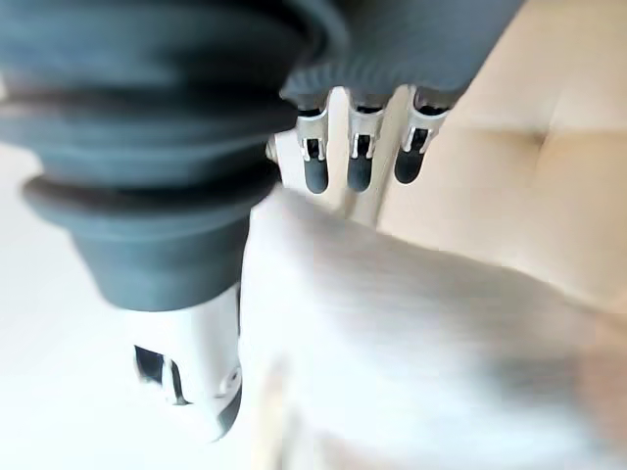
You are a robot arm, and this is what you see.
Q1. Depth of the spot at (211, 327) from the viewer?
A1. about 6.9 centimetres

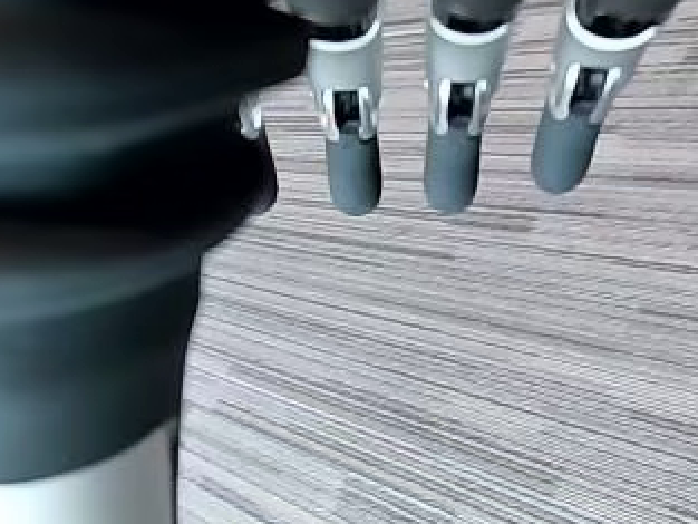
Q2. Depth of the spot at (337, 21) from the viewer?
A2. about 11.9 centimetres

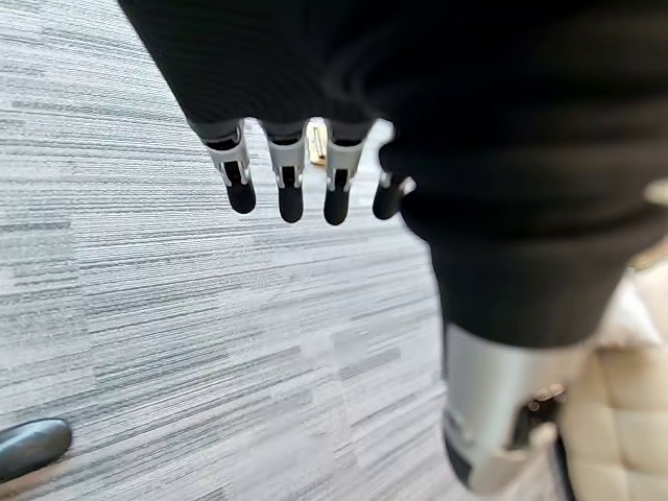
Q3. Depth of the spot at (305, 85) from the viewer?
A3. about 7.1 centimetres

